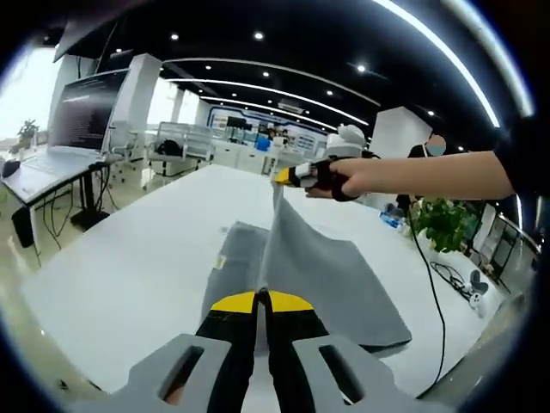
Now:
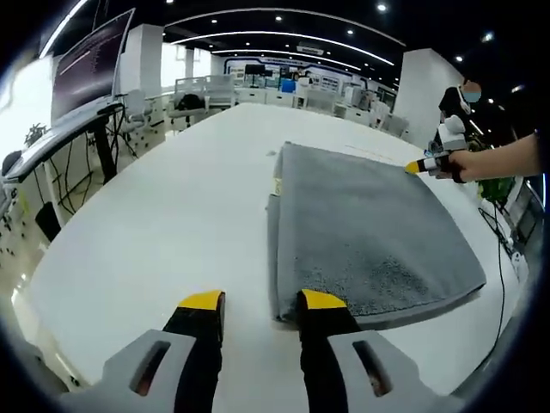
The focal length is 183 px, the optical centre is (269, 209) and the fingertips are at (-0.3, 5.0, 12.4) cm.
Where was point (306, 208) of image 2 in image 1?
[232, 280]
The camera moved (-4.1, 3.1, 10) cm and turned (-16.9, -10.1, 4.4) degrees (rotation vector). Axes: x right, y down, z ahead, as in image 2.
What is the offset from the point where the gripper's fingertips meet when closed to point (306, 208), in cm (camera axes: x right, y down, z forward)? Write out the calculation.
In image 1: (232, 280)
Lens distortion: small
Corrected for the turn = (232, 280) rotated by (16.9, 10.1, -4.4) degrees = (269, 223)
Disparity in x = 269 - 306 = -37 px
Pixels from centre = 269 - 269 = 0 px
Depth = (focal length * move right - pixels from centre * move ahead) / disparity = (183 * (-4.1) - 0 * 10) / (-37) = (-750.3 - 0) / (-37) = -750.3 / (-37) = 20.3 cm
Right of the camera = (x - centre x) * depth / focal length = (306 - 269) * 20.3 / 183 = 4.1 cm
Down from the camera = (y - centre y) * depth / focal length = (208 - 209) * 20.3 / 183 = -0.1 cm
Offset = (right, down, depth) - fingertips = (4.1, -0.1, 20.3) - (-0.3, 5.0, 12.4) = (4.4, -5.1, 7.9) cm
Between the fingers? no
